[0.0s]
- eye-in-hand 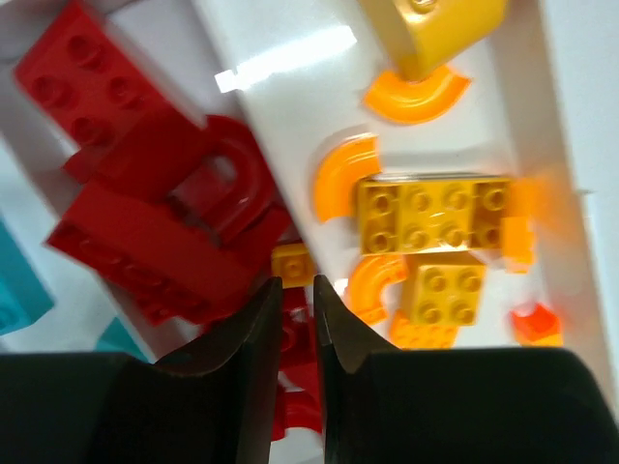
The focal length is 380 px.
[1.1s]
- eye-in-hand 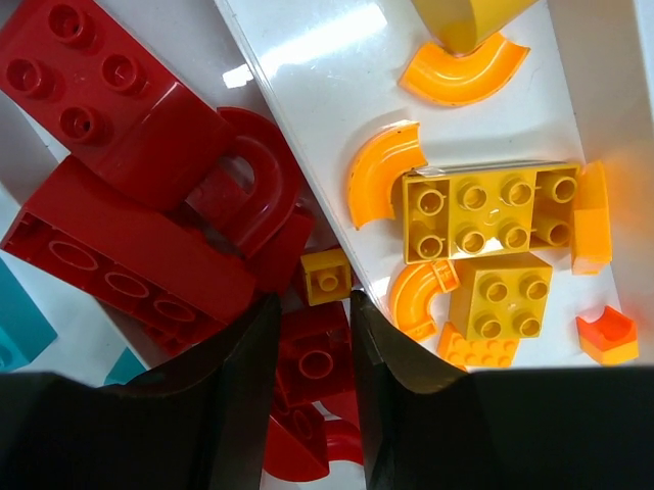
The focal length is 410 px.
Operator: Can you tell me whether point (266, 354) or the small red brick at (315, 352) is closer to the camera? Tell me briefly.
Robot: Point (266, 354) is nearer.
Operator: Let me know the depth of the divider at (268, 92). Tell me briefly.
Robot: The depth is 13.9 centimetres.
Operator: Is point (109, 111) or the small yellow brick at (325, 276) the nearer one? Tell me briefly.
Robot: Closer: point (109, 111)
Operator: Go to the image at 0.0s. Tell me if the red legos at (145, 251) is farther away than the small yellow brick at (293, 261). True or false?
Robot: false
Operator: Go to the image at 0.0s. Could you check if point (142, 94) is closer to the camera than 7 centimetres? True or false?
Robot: false
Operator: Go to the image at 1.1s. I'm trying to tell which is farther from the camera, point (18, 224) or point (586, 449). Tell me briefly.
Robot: Point (18, 224) is deeper.
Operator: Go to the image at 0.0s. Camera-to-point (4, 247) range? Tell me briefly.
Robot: Around 16.1 centimetres.
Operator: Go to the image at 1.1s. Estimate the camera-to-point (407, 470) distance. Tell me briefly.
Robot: That's 5.8 centimetres.
